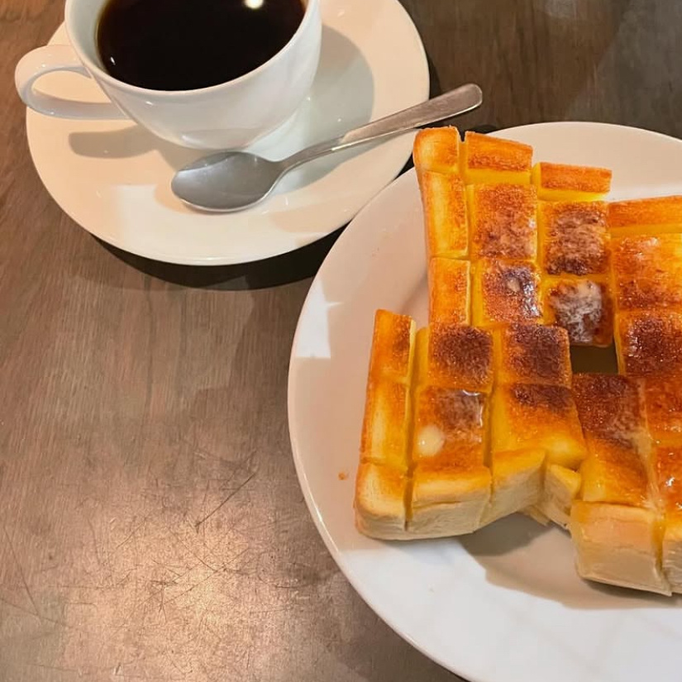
Could you tell me how long the metal spoon at (260, 174) is in the real world?
[A] 1 centimeter
[B] 12 centimeters
[C] 5 centimeters
[D] 3 centimeters
B
width check, the round white plate at (305, 198) vs 26 centimeters: is it wider
[A] Yes
[B] No
B
Give me the depth of the round white plate at (305, 198).
[A] 89 centimeters
[B] 46 centimeters
B
